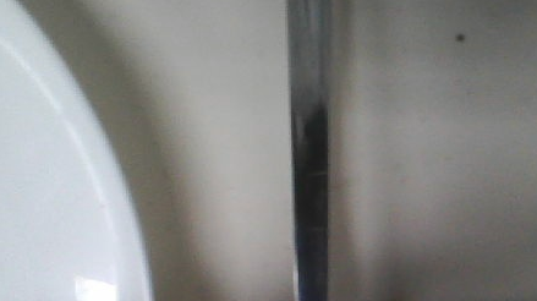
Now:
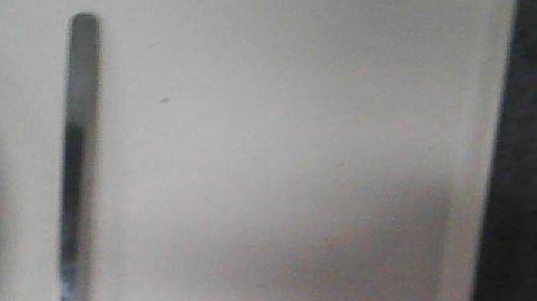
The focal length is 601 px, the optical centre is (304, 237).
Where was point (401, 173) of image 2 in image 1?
out of view
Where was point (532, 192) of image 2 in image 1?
out of view
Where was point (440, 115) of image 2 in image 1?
out of view
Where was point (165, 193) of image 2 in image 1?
[471, 203]
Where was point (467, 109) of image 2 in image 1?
out of view
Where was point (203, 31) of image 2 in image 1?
out of view
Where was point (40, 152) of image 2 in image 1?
[266, 140]
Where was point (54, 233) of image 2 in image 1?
[287, 270]
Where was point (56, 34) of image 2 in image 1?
out of view
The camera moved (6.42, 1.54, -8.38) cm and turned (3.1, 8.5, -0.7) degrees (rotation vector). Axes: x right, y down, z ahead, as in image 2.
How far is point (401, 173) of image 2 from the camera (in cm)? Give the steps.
Match in image 1: out of view, so can't triangulate
Depth by eye ≈ 21.3 cm
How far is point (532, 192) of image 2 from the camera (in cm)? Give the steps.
Match in image 1: out of view, so can't triangulate
Depth by eye ≈ 21.6 cm
